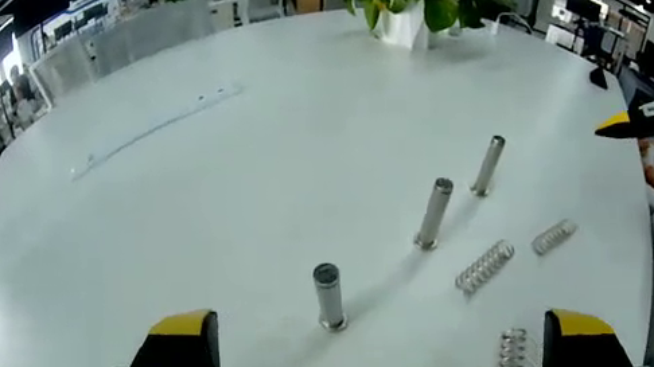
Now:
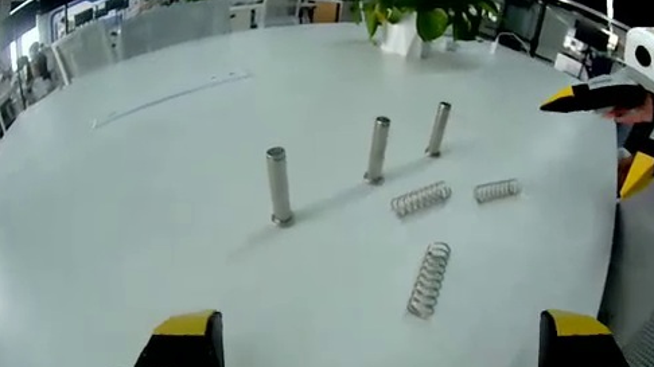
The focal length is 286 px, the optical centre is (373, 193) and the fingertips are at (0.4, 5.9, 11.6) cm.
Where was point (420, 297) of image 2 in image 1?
out of view
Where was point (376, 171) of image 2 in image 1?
[429, 236]
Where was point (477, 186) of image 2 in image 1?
[535, 236]
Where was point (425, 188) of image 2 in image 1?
[490, 253]
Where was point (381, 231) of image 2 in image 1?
[447, 316]
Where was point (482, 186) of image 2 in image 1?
[541, 236]
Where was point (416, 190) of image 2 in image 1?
[481, 257]
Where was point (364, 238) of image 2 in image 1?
[431, 332]
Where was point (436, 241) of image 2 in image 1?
[511, 325]
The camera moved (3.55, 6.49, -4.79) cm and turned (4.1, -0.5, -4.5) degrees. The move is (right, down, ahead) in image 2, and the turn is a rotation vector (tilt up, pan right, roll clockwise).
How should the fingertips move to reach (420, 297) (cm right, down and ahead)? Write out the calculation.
Same point in image 1: out of view, so can't triangulate
Estimated depth ≈ 16.4 cm
Right of the camera ≈ 2.8 cm
Down from the camera ≈ 6.4 cm
Offset = (right, down, depth) − fingertips = (2.8, 6.4, 16.4) − (0.4, 5.9, 11.6) = (2.4, 0.5, 4.8) cm
Between the fingers? no
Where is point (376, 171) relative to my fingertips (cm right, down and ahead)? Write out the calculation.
Same point in image 1: (429, 236)
Lens distortion: small
With the camera's turn undone = (429, 236) rotated by (-4.1, 0.5, 4.5) degrees = (428, 262)
Disparity in y = 262 − 171 = 91 px
Pixels from centre = 262 − 193 = 69 px
Depth = (focal length × move down − pixels from centre × move ahead) ÷ disparity = (286 × 6.49 − 69 × (-4.79)) ÷ 91 = (1856.14 − (-330.51)) ÷ 91 = 2186.65 ÷ 91 = 24.0 cm
Right of the camera = (x − centre x) × depth ÷ focal length = (376 − 373) × 24.0 ÷ 286 = 0.3 cm
Down from the camera = (y − centre y) × depth ÷ focal length = (171 − 193) × 24.0 ÷ 286 = -1.8 cm
Offset = (right, down, depth) − fingertips = (0.3, -1.8, 24.0) − (0.4, 5.9, 11.6) = (-0.1, -7.7, 12.4) cm
Between the fingers? no
